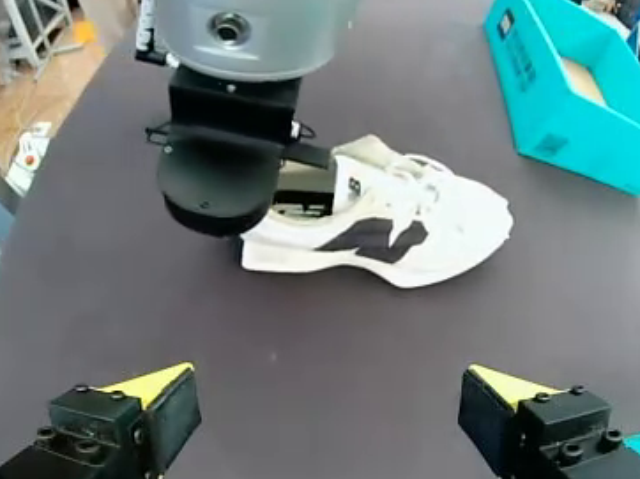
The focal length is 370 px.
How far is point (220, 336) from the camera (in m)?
0.329
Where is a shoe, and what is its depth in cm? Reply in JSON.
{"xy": [395, 216], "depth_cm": 31.7}
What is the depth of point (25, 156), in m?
0.765
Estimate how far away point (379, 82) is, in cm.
50.3
